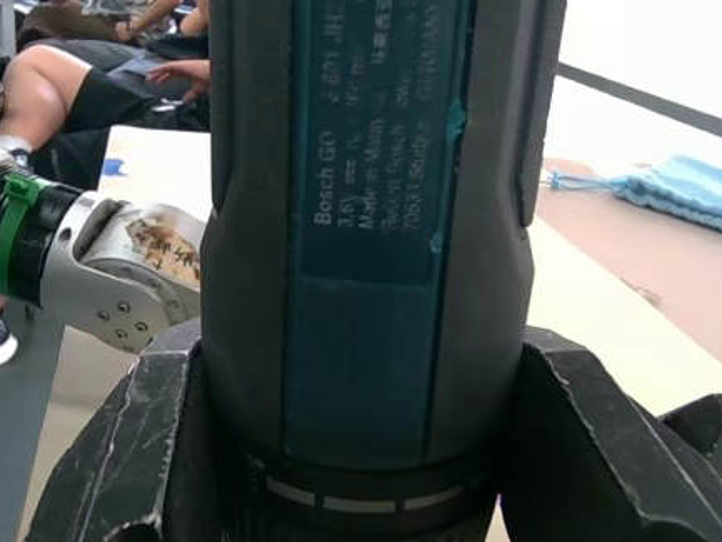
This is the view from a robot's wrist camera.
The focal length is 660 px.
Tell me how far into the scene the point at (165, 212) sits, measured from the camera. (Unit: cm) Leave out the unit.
27.7
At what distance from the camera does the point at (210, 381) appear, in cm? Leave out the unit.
7.6
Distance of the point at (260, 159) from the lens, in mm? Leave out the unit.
62
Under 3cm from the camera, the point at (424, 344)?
no
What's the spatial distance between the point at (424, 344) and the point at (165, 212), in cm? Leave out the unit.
23.1
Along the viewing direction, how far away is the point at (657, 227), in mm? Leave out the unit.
656
